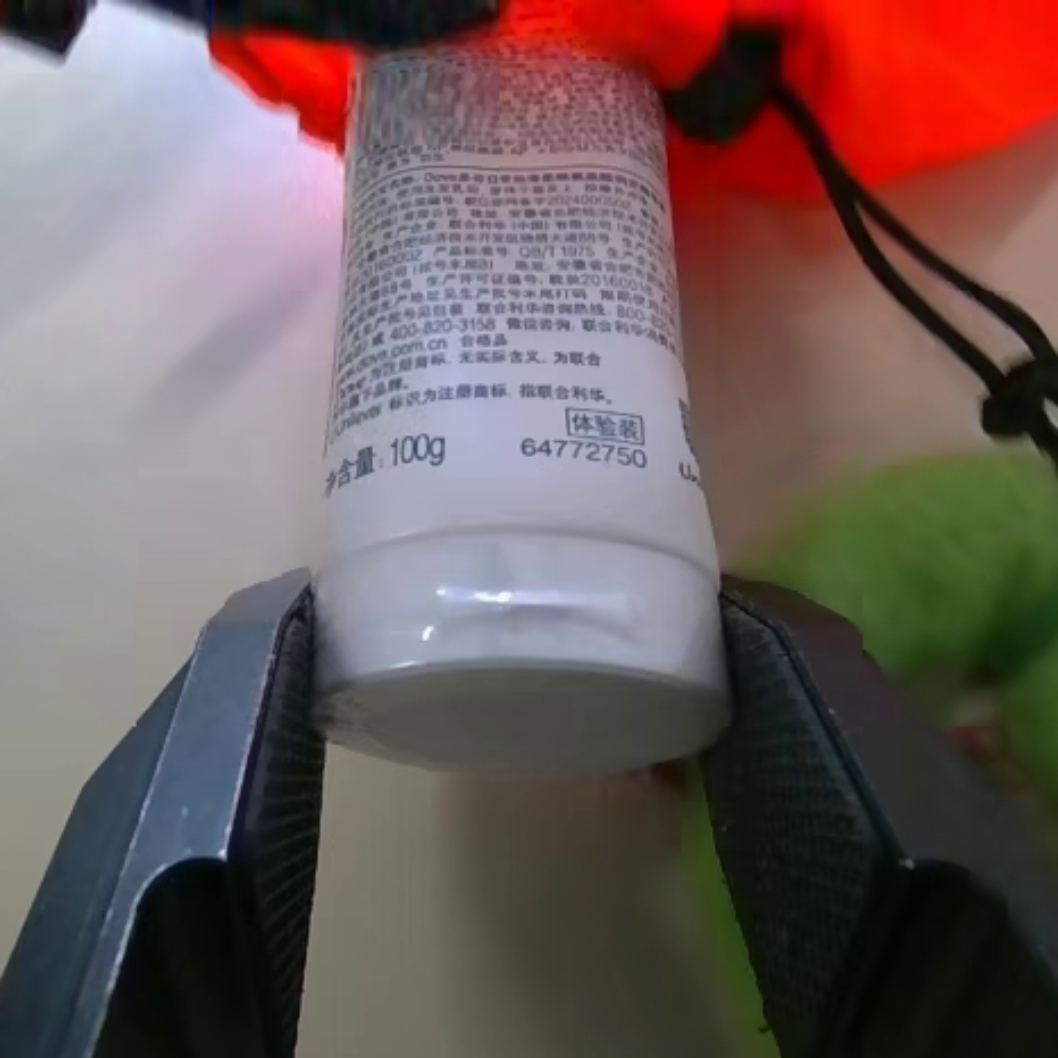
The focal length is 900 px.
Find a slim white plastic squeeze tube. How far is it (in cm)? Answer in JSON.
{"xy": [521, 573], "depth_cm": 7.9}
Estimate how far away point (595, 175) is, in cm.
11.1
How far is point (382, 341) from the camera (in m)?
0.100
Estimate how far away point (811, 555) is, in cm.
9.3
